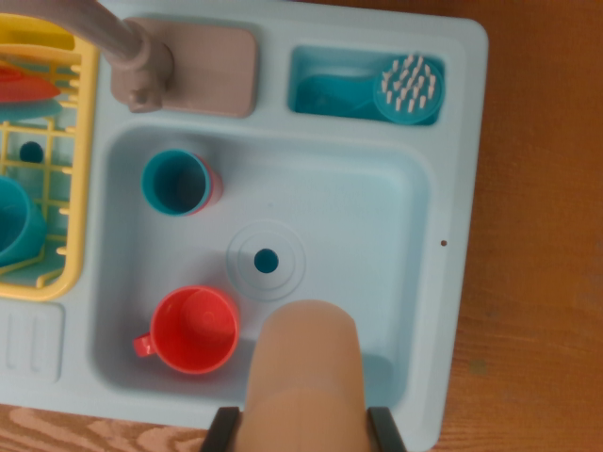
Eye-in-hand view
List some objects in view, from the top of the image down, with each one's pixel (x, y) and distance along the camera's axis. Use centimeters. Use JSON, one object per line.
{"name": "brown toy faucet", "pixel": [156, 65], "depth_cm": 30.8}
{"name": "red plastic utensil", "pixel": [15, 86], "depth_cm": 32.8}
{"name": "teal scrub brush", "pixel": [409, 90], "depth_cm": 33.8}
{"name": "teal cup", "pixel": [175, 182], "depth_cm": 39.8}
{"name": "yellow dish rack", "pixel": [58, 185], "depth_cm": 41.8}
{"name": "toy sink", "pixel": [370, 219], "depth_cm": 41.1}
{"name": "teal cup", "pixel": [23, 226], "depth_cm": 42.2}
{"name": "red cup", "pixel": [195, 330], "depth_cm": 42.0}

